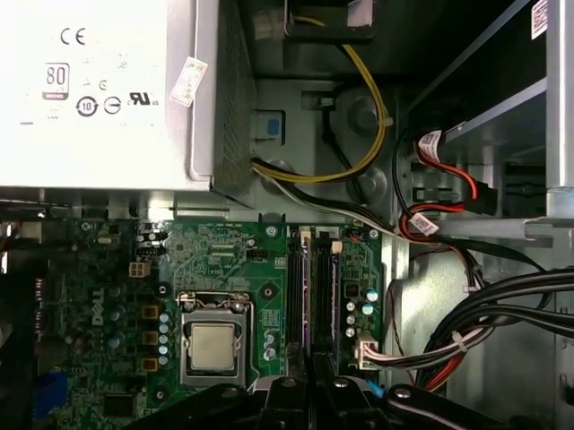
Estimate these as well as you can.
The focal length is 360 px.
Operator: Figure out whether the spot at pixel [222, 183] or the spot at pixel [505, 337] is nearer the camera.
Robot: Between the spot at pixel [505, 337] and the spot at pixel [222, 183], the one that comes first in depth is the spot at pixel [222, 183].
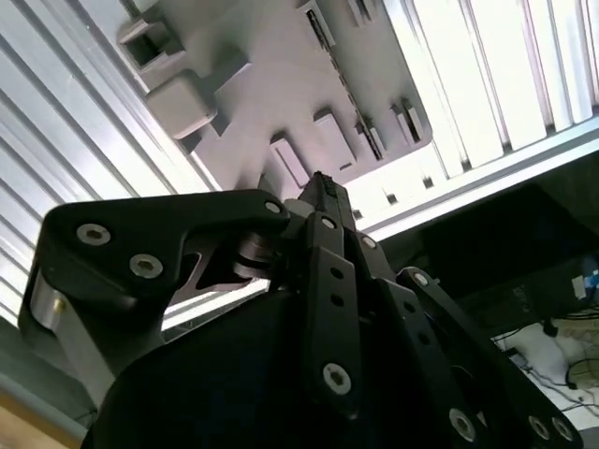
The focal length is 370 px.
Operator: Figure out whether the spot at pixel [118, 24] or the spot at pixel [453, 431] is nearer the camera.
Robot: Between the spot at pixel [453, 431] and the spot at pixel [118, 24], the one that comes first in depth is the spot at pixel [453, 431].
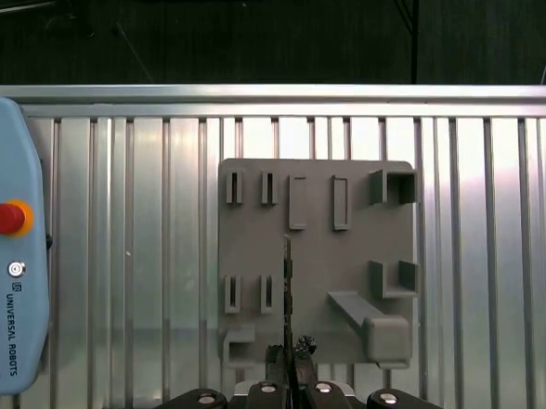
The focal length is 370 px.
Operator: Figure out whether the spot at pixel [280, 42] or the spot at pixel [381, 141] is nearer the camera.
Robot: Between the spot at pixel [381, 141] and the spot at pixel [280, 42], the one that comes first in depth is the spot at pixel [381, 141].
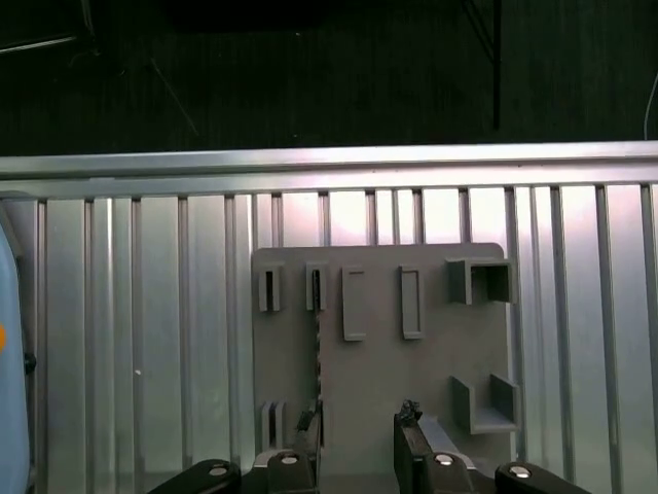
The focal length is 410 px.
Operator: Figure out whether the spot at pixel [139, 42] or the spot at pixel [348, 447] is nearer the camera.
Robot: Between the spot at pixel [348, 447] and the spot at pixel [139, 42], the one that comes first in depth is the spot at pixel [348, 447].
